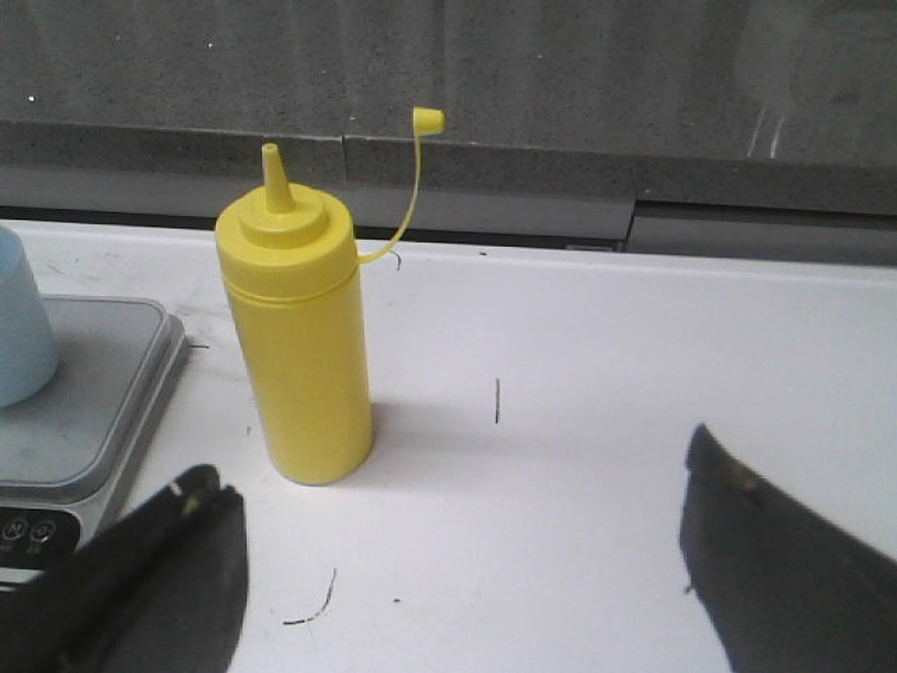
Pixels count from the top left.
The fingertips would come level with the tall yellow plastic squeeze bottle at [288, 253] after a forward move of 18.6 centimeters.
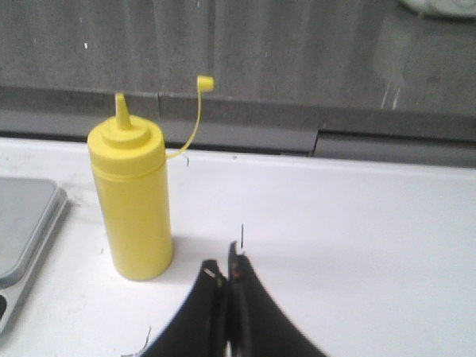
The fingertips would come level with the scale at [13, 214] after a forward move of 27.8 centimeters.
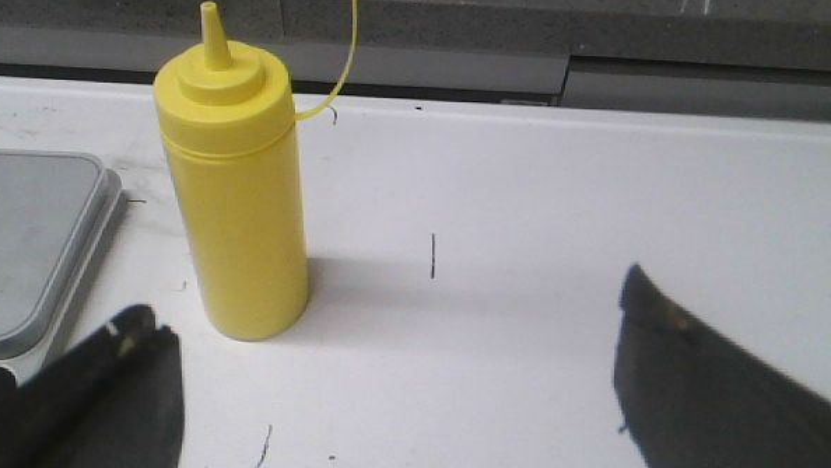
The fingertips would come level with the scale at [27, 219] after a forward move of 27.4 centimeters.
